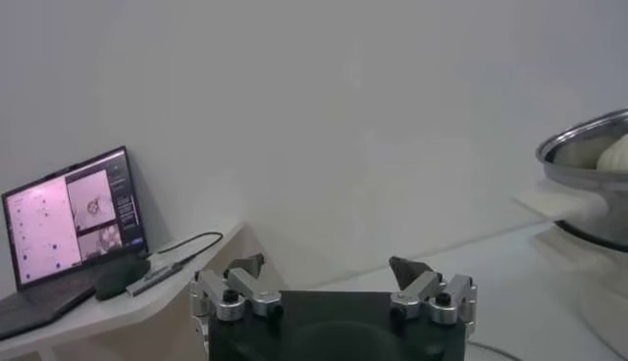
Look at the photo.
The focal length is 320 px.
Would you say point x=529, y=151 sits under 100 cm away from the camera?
Yes
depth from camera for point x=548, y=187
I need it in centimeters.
33.5
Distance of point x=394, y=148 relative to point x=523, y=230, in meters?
0.299
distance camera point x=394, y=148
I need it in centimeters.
66.0
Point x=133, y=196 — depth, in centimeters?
74.4
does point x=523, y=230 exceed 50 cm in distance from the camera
Yes
